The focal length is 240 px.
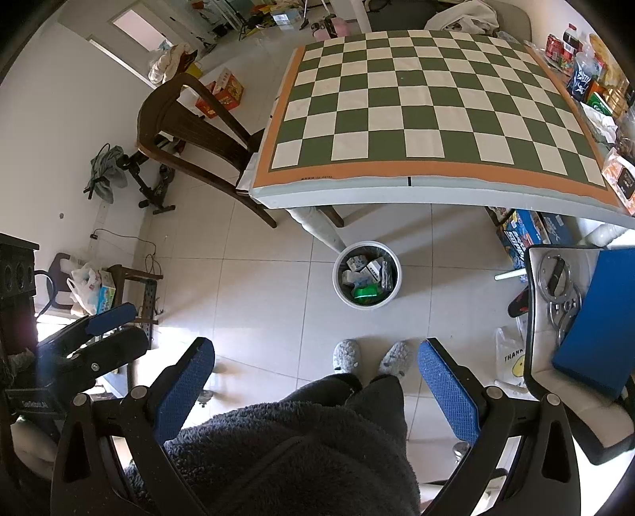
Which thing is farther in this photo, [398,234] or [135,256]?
[135,256]

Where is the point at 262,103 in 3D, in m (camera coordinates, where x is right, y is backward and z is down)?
(-0.441, -1.649, -1.374)

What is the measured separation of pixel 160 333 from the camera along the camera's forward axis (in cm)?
152.1

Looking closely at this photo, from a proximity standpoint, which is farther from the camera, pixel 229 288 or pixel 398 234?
pixel 229 288

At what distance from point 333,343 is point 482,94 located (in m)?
1.098

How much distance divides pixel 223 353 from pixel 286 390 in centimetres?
44.0

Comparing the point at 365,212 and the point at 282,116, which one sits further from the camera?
the point at 365,212

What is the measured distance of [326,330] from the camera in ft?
3.666

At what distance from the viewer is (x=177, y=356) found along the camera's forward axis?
1.425m

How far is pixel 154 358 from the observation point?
151.6 cm

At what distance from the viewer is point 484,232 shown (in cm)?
94.0

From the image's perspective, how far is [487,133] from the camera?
0.345 meters

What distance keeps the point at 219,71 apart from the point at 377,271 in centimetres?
324.8

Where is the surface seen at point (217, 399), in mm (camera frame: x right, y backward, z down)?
(-596, -1250, 784)

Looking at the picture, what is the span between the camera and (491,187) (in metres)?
0.336

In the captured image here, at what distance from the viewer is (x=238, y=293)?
1.328 meters

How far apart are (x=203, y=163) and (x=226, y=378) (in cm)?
165.1
